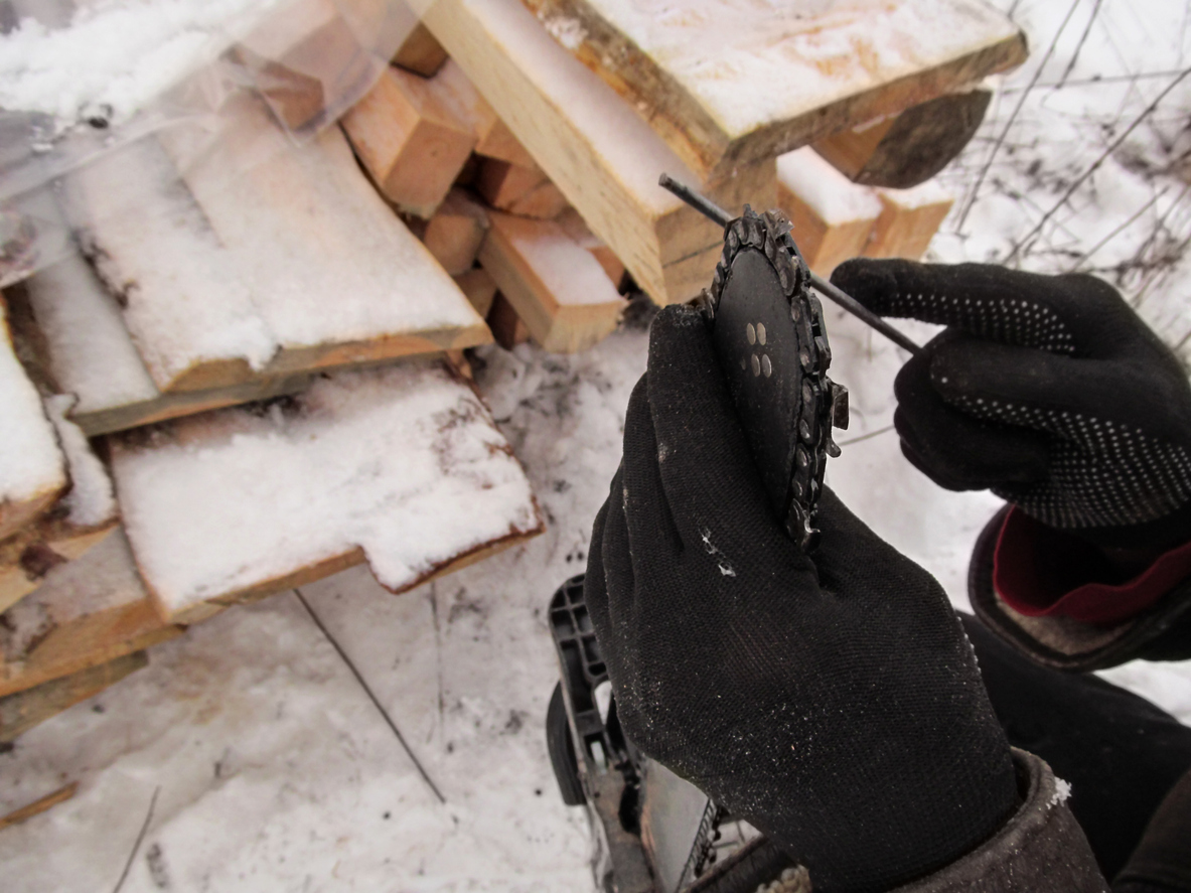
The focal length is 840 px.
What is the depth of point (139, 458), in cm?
39.6
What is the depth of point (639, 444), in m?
0.268
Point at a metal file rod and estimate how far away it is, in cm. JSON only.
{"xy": [814, 279], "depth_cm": 27.2}
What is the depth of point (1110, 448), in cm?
31.2
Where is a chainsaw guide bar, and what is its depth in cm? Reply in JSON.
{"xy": [775, 364], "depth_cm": 22.3}
